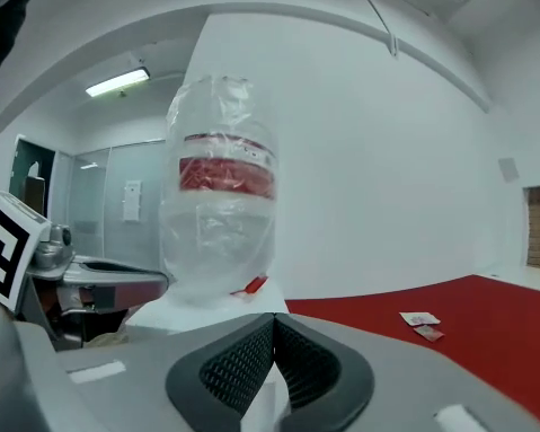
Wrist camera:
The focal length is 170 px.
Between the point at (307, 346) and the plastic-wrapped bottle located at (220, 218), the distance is 22.4 cm.
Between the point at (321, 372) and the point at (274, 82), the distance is 79.1 cm.
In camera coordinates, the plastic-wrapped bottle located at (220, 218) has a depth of 26.2 cm.
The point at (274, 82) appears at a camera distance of 58.0 cm.
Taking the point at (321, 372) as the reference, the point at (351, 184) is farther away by 52.6 cm.
